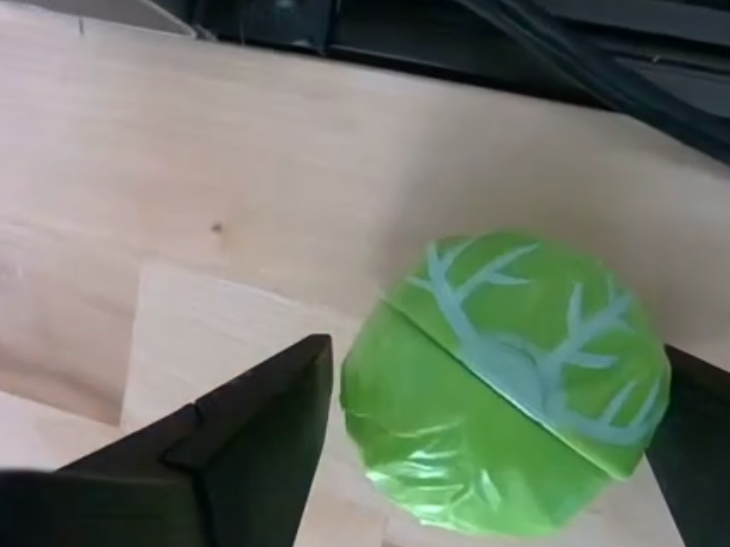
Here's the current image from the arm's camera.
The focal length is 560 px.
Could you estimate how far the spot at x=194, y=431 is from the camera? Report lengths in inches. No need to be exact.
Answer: around 3in
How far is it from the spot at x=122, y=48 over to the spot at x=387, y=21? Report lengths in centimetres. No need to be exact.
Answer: around 6cm
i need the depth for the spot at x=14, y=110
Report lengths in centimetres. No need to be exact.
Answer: around 14cm
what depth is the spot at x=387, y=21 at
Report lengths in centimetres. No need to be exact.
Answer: around 11cm
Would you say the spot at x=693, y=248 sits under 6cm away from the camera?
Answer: no
